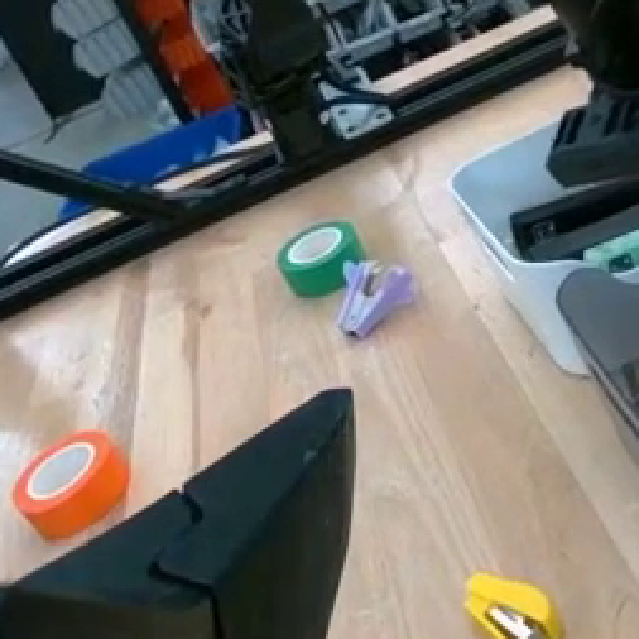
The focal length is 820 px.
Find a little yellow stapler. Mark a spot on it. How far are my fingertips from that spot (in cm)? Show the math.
Where the fingertips would meet: pixel (515, 417), depth: about 10.9 cm
Little yellow stapler: pixel (508, 604), depth: about 31.4 cm
Ahead = object depth - fingertip depth = 31.4 - 10.9 = 20.5 cm
Right of the fingertips: about 1.8 cm
Down from the fingertips: about 10.7 cm
Straight-line distance = sqrt(ahead^2 + right^2 + down^2) = sqrt(20.5^2 + 1.8^2 + 10.7^2) = 23.2 cm
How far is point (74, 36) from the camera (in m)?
2.721
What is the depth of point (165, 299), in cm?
66.8
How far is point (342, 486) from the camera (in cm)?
9.3
